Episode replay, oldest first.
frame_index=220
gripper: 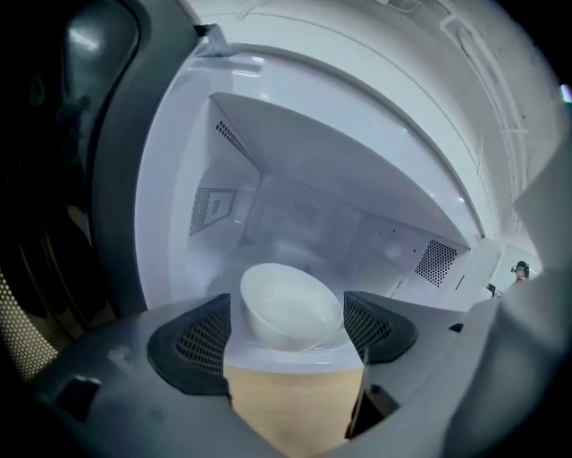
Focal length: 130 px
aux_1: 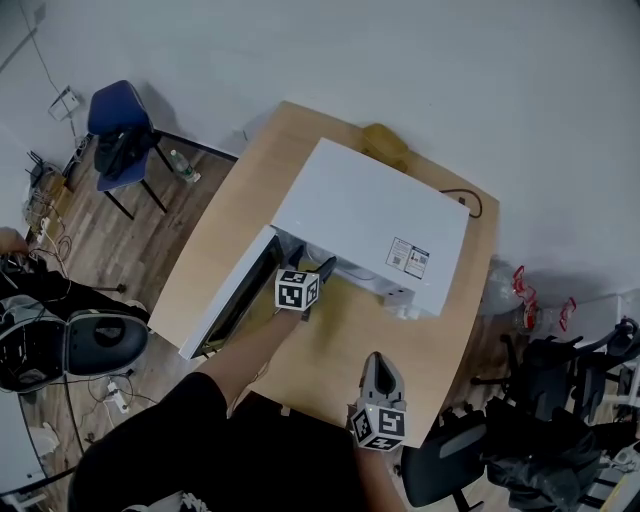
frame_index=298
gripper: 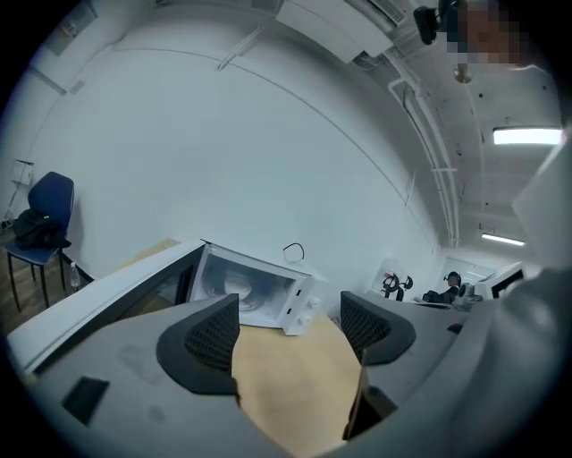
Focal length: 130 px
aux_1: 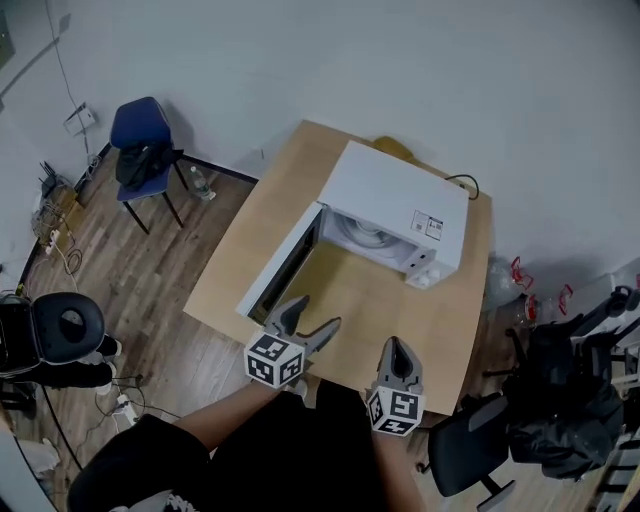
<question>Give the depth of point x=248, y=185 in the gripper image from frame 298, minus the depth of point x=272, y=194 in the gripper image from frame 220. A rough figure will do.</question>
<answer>49 cm</answer>
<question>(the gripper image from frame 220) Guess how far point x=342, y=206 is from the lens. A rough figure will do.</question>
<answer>32 cm</answer>
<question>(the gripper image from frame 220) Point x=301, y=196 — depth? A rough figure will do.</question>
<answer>31 cm</answer>
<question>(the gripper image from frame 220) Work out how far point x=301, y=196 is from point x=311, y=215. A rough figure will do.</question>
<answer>5 cm</answer>
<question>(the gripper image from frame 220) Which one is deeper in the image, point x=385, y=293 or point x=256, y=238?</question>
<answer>Point x=256, y=238</answer>
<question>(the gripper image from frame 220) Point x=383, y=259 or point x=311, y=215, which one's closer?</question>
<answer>Point x=383, y=259</answer>
